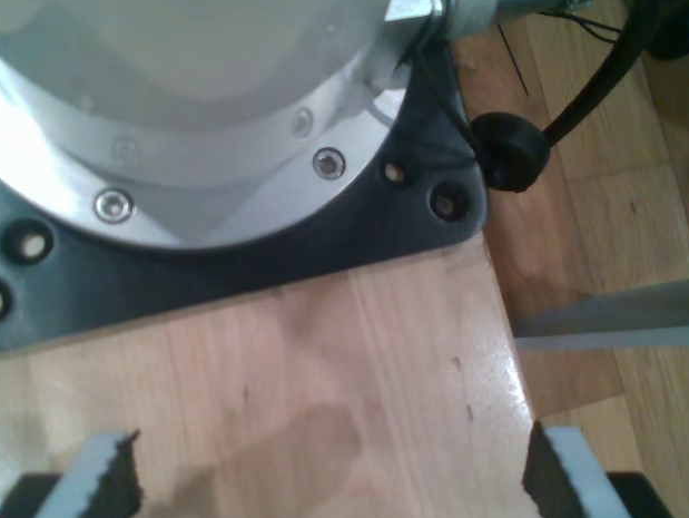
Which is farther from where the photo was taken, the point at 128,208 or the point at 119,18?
the point at 128,208

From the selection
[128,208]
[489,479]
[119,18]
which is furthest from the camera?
[489,479]

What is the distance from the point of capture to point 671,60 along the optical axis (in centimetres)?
111.2

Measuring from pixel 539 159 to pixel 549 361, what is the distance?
33.86 inches

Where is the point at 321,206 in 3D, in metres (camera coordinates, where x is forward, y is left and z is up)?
(0.170, 0.006, 0.013)

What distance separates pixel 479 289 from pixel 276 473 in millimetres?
77

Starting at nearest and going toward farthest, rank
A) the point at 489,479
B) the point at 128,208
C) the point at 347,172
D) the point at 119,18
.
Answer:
the point at 119,18 → the point at 128,208 → the point at 347,172 → the point at 489,479

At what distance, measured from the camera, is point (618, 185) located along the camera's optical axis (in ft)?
3.49

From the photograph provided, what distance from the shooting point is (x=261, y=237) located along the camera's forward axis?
0.17 metres

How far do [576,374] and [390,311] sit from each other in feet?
2.95

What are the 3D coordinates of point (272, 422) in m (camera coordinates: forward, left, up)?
(0.182, 0.019, -0.044)

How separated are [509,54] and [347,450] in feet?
3.28

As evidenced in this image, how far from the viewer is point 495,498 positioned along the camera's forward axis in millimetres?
192

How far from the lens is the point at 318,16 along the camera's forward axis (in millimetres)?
77

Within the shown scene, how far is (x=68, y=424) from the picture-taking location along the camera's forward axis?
6.77 inches

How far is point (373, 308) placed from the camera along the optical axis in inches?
7.56

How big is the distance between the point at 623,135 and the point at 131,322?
41.22 inches

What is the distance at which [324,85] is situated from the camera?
98mm

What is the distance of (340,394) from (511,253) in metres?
0.87

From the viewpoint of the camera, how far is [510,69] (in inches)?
42.52

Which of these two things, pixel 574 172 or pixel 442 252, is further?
pixel 574 172

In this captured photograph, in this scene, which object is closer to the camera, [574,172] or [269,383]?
[269,383]

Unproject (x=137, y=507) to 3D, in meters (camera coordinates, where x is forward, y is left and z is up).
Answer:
(0.129, 0.039, -0.047)
